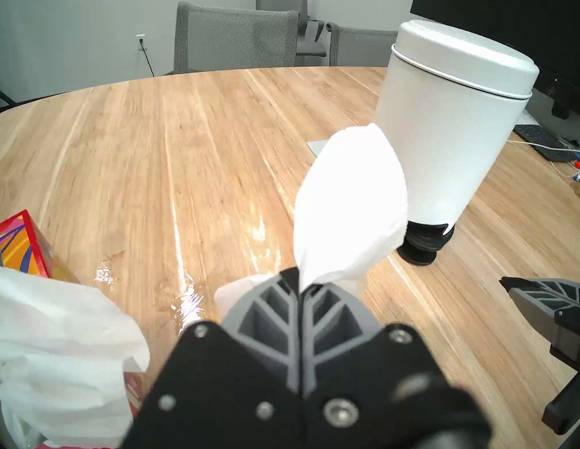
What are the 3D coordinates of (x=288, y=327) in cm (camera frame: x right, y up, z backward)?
(0.0, -3.3, -9.0)

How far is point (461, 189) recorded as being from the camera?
1.048 feet

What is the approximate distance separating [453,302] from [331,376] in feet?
1.129

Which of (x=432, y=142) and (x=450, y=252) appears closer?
(x=432, y=142)

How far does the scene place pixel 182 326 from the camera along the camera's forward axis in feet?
0.964

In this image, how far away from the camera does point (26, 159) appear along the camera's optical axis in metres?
0.455

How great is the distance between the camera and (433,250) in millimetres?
352

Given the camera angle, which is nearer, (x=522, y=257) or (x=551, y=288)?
(x=551, y=288)

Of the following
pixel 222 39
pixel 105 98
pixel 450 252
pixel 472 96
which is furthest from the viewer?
pixel 222 39

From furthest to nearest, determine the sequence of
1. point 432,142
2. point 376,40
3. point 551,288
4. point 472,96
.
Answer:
point 376,40 → point 432,142 → point 472,96 → point 551,288

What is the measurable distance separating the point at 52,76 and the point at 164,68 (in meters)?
0.959

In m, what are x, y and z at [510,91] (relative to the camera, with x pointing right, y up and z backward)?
(0.215, 0.127, -0.228)

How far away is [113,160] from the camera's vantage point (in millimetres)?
471

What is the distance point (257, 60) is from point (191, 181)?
74.9 cm

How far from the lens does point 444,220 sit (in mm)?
359

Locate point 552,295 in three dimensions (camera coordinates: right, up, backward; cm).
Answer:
(18.8, -5.4, -16.9)

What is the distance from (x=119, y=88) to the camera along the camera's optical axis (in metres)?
0.697

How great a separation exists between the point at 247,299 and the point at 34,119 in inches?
31.68

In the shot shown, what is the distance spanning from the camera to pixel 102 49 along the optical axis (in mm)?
1945

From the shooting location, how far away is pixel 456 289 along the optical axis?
353 mm

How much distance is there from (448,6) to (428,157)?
1.207 metres

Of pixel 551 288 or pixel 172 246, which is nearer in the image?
pixel 551 288

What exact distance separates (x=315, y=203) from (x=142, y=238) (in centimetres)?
32.0
